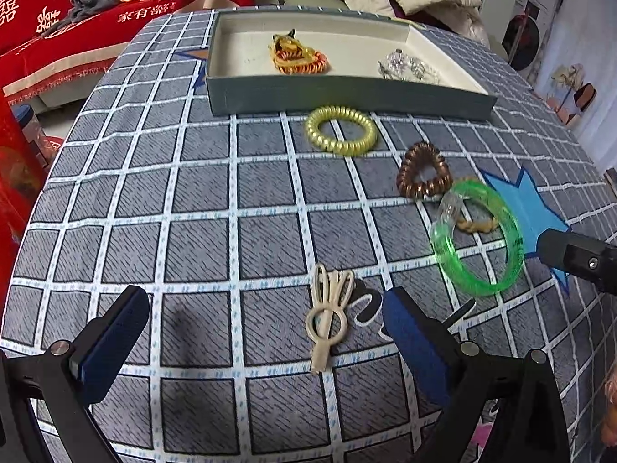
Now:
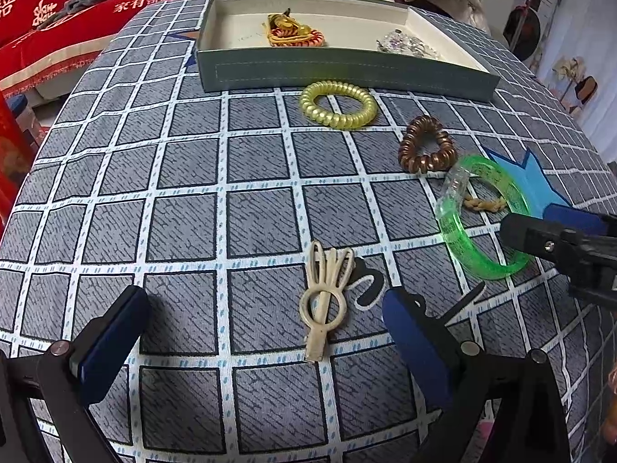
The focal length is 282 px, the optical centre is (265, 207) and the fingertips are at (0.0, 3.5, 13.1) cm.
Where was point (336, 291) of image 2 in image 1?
[338, 309]
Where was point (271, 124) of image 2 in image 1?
[278, 150]
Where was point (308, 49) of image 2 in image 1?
[312, 76]
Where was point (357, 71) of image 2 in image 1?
[359, 96]
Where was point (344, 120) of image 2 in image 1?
[346, 147]
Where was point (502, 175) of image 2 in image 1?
[495, 197]
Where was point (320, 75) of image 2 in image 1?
[323, 100]
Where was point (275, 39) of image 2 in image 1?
[280, 62]
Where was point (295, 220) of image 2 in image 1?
[301, 244]
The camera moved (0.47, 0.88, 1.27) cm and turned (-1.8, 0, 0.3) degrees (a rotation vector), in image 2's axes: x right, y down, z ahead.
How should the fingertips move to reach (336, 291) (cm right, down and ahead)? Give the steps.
Match in image 1: (338, 309)
Lens distortion: small
Corrected for the turn = (338, 309) rotated by (1.8, 0, -0.3) degrees = (338, 299)
Shift in y = 299 - 291 = 8 px, too small to triangulate
Estimated depth ≈ 11.2 cm
Right of the camera ≈ 3.0 cm
Down from the camera ≈ 3.5 cm
From the fingertips = (right, down, depth) - fingertips = (3.0, 3.5, 11.2) - (0.0, 3.5, 13.1) = (3.0, 0.0, -1.9) cm
Would the fingertips close on that exact spot? maybe
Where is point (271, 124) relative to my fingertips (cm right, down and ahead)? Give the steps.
Match in image 1: (278, 150)
Lens distortion: too large to triangulate
Estimated depth ≈ 17.8 cm
Right of the camera ≈ 0.4 cm
Down from the camera ≈ -5.4 cm
From the fingertips = (right, down, depth) - fingertips = (0.4, -5.4, 17.8) - (0.0, 3.5, 13.1) = (0.4, -8.9, 4.7) cm
Would the fingertips close on that exact spot? no
